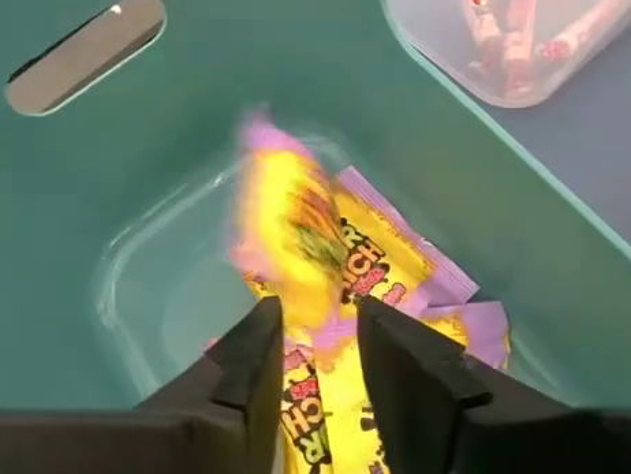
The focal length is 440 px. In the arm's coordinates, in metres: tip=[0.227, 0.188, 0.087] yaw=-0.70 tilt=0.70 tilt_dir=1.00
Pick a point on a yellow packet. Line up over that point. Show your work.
Yellow packet: pixel (295, 221)
Where the gripper would land: (322, 353)
Gap right in the picture ≈ -0.008 m
Gap up in the picture ≈ 0.045 m
Picture right, in the arm's axes = (cos(yaw), sin(yaw)) = (cos(-0.70), sin(-0.70)) = (0.765, -0.644)
Picture up, in the arm's axes = (-sin(yaw), cos(yaw)) = (0.644, 0.765)
Move = gap right · picture right + gap up · picture up = -0.008 · (0.765, -0.644) + 0.045 · (0.644, 0.765) = (0.023, 0.040) m
Goal = tip + move = (0.227, 0.188) + (0.023, 0.040) = (0.250, 0.228) m
Distance to move = √(0.023² + 0.040²) = 0.046 m
Lined up before moving (within 0.02 m)? 0.046 ≥ 0.02, so no
